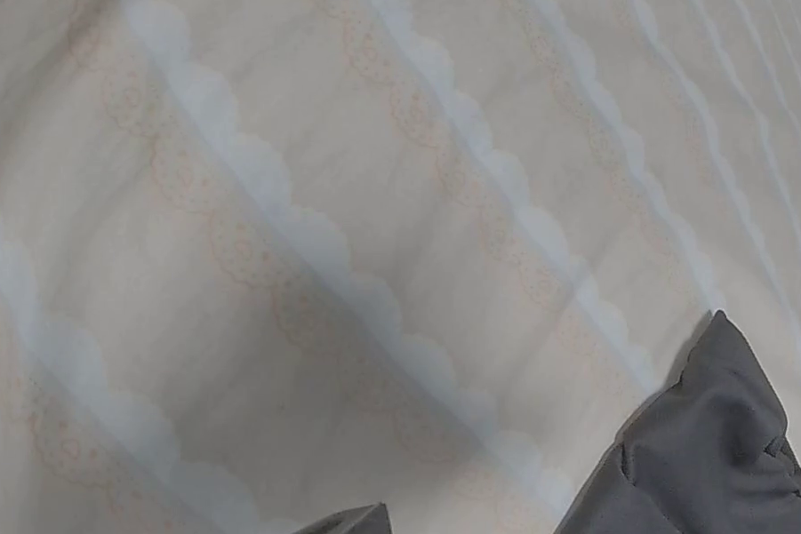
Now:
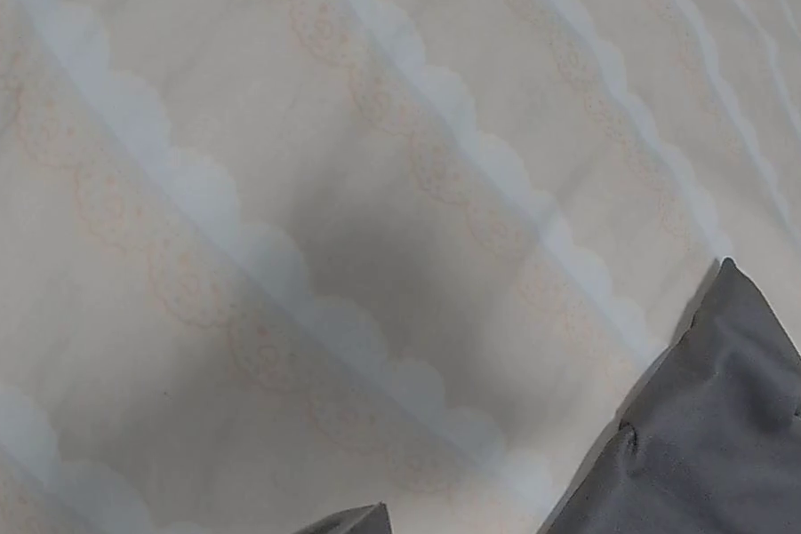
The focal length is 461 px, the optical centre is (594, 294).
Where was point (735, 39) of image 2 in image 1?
[733, 120]
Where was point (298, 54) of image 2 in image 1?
[396, 135]
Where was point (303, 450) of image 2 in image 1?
[387, 459]
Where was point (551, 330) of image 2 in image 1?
[580, 369]
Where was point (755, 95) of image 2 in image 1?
[748, 169]
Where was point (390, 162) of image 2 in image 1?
[465, 228]
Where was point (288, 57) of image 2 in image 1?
[388, 137]
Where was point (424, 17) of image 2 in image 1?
[492, 108]
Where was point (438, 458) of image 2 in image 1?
[489, 470]
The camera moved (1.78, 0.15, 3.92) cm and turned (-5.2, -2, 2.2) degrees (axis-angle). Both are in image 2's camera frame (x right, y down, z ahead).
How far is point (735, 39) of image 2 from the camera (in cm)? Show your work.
Same point in image 1: (733, 120)
Lens distortion: too large to triangulate
Depth by eye ≈ 26.4 cm
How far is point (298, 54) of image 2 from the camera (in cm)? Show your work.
Same point in image 1: (396, 135)
Lens distortion: too large to triangulate
Depth by eye ≈ 11.1 cm
